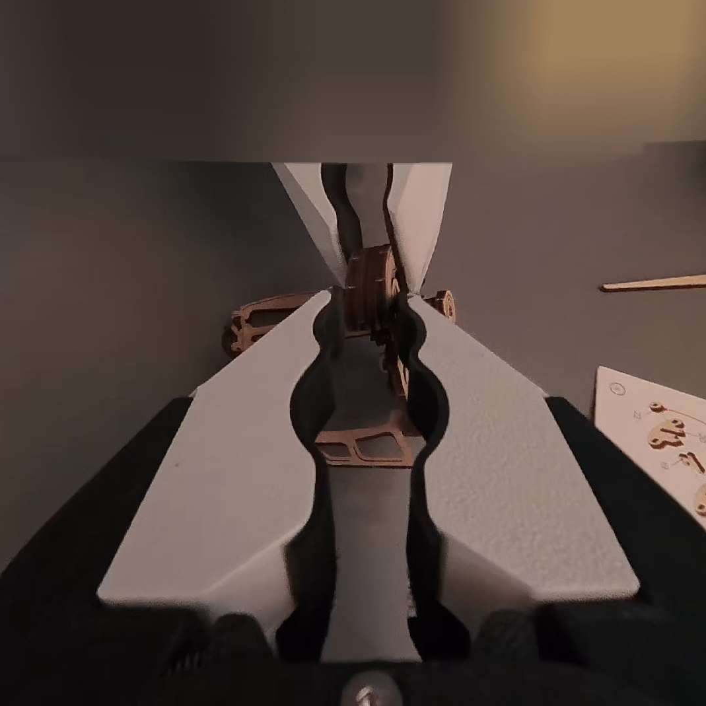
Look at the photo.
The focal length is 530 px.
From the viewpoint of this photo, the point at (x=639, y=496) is 75 mm away.
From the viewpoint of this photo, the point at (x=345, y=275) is 158 mm away.
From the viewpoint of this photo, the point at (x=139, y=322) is 224 mm away.
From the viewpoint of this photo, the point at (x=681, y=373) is 225 mm away.
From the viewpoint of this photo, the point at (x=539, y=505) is 74 mm away.
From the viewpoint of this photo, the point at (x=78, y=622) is 64 mm away.
